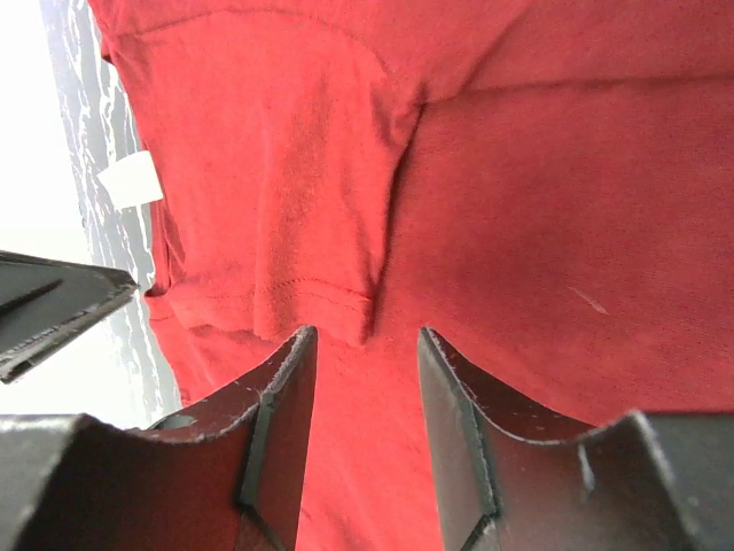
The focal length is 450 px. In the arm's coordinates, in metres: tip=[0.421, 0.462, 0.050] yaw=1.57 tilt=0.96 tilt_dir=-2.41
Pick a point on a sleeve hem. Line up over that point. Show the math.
Sleeve hem: at (311, 299)
Going straight down, the gripper lands at: (415, 321)
Gap right in the picture ~ -0.055 m
Gap up in the picture ~ 0.000 m
Picture right, in the arm's axes = (cos(yaw), sin(yaw)) = (cos(1.57), sin(1.57)) = (0.001, 1.000)
Picture up, in the arm's axes = (-sin(yaw), cos(yaw)) = (-1.000, 0.001)
Move = gap right * picture right + gap up * picture up = -0.055 * (0.001, 1.000) + 0.000 * (-1.000, 0.001) = (0.000, -0.055) m
New position = tip + move = (0.421, 0.462) + (0.000, -0.055) = (0.421, 0.407) m
Length of the move = sqrt(0.000**2 + (-0.055)**2) = 0.055 m
Lined up to begin with (within 0.02 m)? 0.055 >= 0.02, so no
